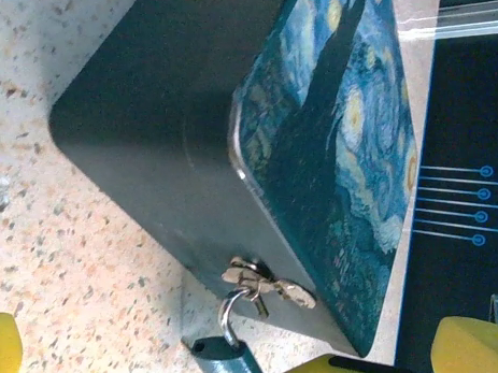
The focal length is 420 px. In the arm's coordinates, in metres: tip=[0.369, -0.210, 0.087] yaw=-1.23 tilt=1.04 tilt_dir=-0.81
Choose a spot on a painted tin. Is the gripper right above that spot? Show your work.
Painted tin: at (166, 87)
Spot straight below the gripper: (30, 274)
Gap right in the picture ≈ 0.012 m
Gap up in the picture ≈ 0.057 m
Picture right, in the arm's axes = (cos(yaw), sin(yaw)) = (cos(-1.23), sin(-1.23)) = (0.334, -0.942)
Picture up, in the arm's axes = (-sin(yaw), cos(yaw)) = (0.942, 0.334)
Move = gap right × picture right + gap up × picture up = 0.012 × (0.334, -0.942) + 0.057 × (0.942, 0.334) = (0.058, 0.008) m
Goal = tip + move = (0.369, -0.210) + (0.058, 0.008) = (0.427, -0.202) m
Distance to move = √(0.058² + 0.008²) = 0.059 m
Lined up (within 0.02 m)? 0.059 ≥ 0.02, so no
